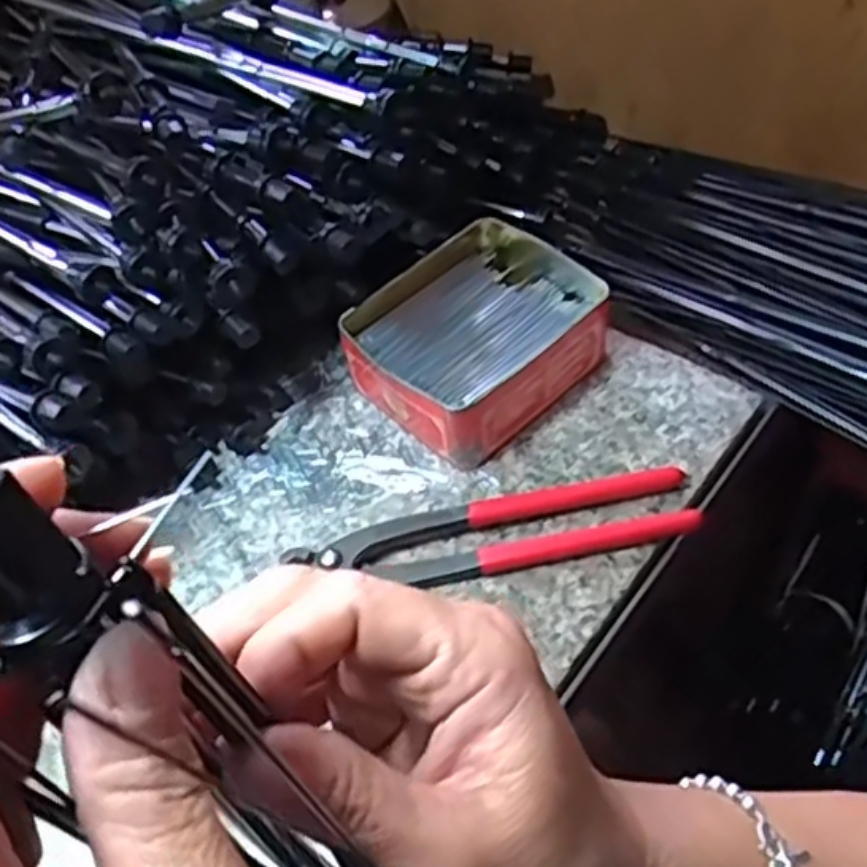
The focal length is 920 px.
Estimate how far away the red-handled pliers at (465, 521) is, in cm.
43.9
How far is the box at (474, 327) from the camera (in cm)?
49.4
